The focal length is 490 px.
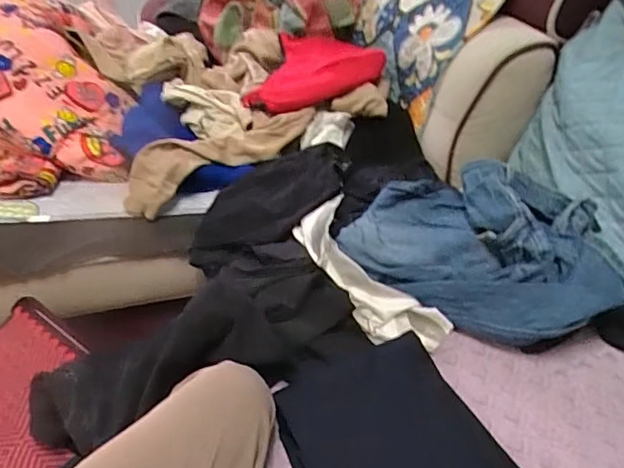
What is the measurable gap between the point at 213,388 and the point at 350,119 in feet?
2.331

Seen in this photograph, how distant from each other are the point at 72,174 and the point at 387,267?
657 millimetres

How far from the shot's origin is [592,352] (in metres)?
0.679

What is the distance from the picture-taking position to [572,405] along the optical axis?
603mm

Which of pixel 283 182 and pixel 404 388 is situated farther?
pixel 283 182

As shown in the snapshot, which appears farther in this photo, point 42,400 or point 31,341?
point 31,341

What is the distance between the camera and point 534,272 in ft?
2.064

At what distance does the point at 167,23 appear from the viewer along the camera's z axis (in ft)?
5.575

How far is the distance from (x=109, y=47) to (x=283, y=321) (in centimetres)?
100.2

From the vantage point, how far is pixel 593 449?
554 millimetres

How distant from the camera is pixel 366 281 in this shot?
708mm

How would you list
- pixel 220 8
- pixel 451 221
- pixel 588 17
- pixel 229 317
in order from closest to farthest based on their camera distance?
pixel 229 317 → pixel 451 221 → pixel 588 17 → pixel 220 8

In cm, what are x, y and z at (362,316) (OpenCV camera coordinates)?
(7.2, 11.9, 70.4)

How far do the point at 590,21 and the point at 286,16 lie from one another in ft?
2.371

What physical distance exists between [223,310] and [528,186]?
1.552 feet

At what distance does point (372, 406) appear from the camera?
581mm

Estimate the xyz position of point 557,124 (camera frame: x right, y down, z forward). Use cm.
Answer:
(40.6, -18.0, 82.3)

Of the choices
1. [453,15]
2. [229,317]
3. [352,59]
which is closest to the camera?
[229,317]

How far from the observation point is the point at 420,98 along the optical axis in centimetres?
103.3

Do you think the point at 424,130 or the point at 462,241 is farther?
the point at 424,130

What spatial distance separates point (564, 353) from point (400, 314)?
0.746 ft

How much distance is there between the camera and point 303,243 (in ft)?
2.635

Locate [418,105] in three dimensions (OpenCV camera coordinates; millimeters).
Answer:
(222, -269, 1037)
